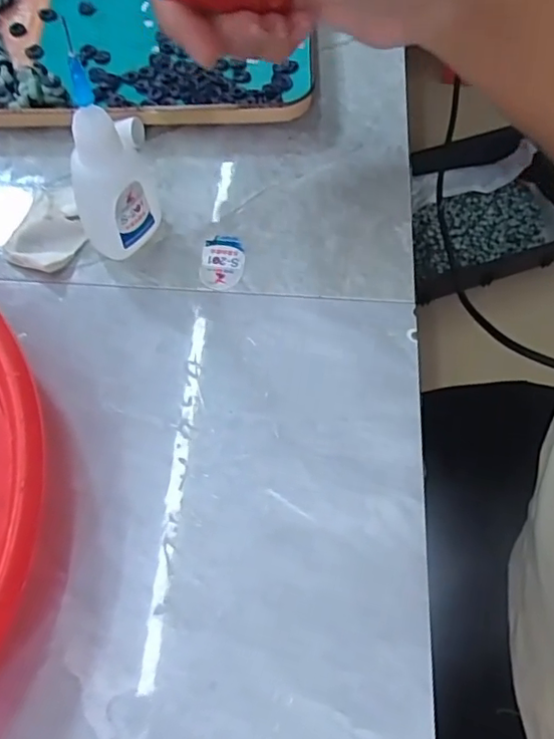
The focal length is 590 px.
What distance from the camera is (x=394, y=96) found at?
0.31 m

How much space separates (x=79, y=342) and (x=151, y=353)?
0.03 meters

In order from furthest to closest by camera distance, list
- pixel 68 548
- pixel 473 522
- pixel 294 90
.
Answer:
pixel 473 522 → pixel 294 90 → pixel 68 548

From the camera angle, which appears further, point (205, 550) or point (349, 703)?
point (205, 550)

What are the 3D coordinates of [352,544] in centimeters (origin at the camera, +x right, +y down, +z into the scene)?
(2.7, 6.2, 20.9)

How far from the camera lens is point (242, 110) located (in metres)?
0.29

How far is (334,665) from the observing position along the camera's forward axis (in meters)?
0.19

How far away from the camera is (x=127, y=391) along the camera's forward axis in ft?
0.77

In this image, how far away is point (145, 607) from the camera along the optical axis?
199mm

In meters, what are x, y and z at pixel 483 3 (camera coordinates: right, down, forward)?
(0.072, -0.127, 0.205)

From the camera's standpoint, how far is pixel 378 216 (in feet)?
0.89

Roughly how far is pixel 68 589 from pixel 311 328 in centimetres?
13.4

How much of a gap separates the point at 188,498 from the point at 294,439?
0.04m

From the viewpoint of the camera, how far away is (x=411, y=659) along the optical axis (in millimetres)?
192

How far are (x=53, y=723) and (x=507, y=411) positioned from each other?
387 millimetres

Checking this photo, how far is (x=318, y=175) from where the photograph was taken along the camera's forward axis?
0.28 metres

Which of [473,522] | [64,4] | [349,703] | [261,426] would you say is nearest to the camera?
[349,703]

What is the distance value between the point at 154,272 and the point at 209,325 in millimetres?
37

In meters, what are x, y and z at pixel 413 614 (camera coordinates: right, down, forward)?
(0.046, 0.082, 0.198)

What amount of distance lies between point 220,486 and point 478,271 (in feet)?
3.62

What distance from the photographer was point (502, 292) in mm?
1235

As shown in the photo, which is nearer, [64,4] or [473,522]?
[64,4]

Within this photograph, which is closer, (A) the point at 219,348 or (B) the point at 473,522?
(A) the point at 219,348
